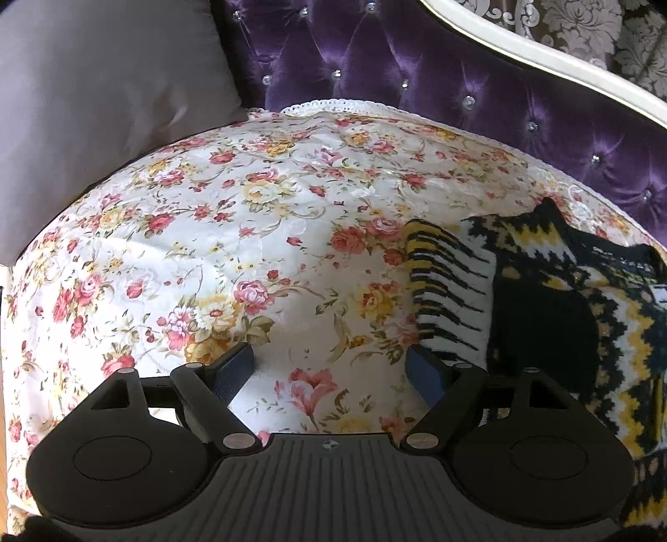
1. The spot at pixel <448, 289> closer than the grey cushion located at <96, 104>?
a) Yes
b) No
a
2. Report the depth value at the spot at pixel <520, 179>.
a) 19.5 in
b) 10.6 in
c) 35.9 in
b
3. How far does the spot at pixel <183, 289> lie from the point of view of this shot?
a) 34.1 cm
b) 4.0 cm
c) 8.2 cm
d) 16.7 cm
d
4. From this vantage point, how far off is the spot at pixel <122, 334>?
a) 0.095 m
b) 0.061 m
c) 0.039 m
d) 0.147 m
d
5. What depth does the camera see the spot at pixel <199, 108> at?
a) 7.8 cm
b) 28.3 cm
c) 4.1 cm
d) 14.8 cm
b
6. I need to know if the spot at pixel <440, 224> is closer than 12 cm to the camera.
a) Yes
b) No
b
